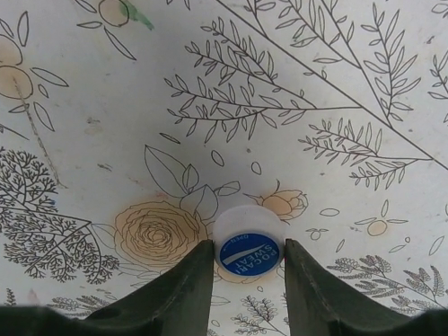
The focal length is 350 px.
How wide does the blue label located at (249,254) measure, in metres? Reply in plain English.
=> I'd put it at 0.024 metres.
